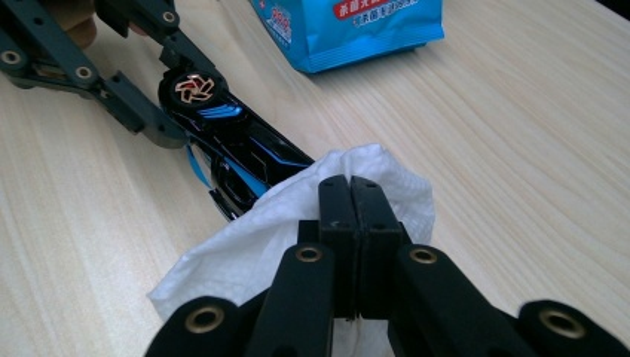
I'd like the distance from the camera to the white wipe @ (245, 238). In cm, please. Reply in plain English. The depth of the white wipe @ (245, 238) is 10.2 centimetres.
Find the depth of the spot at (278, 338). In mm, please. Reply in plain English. The spot at (278, 338) has a depth from the camera of 48 millimetres.
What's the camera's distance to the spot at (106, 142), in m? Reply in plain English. Looking through the camera, the spot at (106, 142) is about 0.198 metres away.
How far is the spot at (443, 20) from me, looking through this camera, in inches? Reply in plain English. Looking through the camera, the spot at (443, 20) is about 11.4 inches away.
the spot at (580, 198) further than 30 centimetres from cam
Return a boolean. false
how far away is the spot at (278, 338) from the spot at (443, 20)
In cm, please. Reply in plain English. Taking depth into account, the spot at (443, 20) and the spot at (278, 338) are 31.9 centimetres apart.
